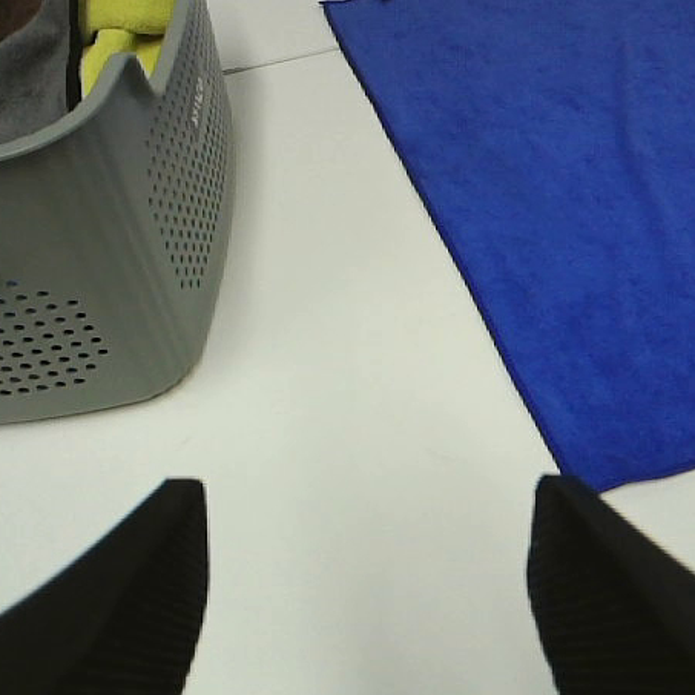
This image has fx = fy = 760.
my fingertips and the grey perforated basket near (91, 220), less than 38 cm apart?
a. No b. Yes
b. Yes
